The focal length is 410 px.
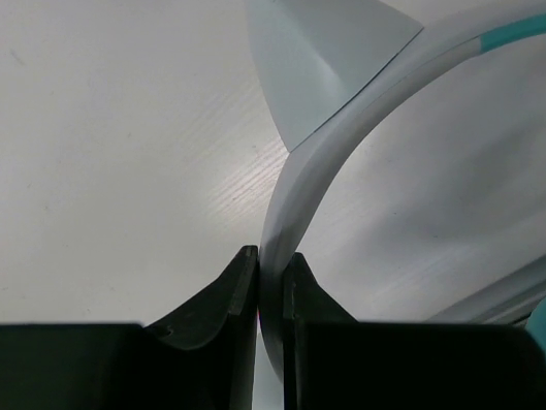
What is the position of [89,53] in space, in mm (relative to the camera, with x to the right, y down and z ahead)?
(-150, -124, 337)

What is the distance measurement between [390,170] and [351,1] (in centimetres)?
18.7

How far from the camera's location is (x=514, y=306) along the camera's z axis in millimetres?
285

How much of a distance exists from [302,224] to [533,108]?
0.685ft

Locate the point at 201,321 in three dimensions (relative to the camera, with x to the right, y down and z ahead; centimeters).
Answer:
(-1.4, 2.4, 8.2)

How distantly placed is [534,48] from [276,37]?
211 mm

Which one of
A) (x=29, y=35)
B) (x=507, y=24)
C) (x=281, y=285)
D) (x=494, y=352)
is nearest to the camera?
(x=494, y=352)

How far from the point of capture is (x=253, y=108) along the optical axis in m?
0.308

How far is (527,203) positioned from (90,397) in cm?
30.1

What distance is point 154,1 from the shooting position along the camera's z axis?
31.1 centimetres

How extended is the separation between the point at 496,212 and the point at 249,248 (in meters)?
0.209

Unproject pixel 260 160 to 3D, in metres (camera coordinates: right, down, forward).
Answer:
(-0.009, -0.034, 0.315)

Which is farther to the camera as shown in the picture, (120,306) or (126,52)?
(120,306)

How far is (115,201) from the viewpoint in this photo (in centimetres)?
36.4

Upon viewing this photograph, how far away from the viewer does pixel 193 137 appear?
327mm

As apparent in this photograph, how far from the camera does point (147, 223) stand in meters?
0.359

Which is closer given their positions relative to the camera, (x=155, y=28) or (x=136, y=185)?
(x=155, y=28)

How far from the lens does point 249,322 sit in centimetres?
11.5

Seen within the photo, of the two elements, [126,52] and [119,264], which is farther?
[119,264]

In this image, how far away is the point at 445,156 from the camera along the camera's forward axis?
0.275 meters

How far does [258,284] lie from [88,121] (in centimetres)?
28.5

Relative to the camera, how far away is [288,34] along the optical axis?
116mm

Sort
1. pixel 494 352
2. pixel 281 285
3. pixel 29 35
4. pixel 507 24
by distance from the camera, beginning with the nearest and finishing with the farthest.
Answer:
pixel 494 352 → pixel 507 24 → pixel 281 285 → pixel 29 35
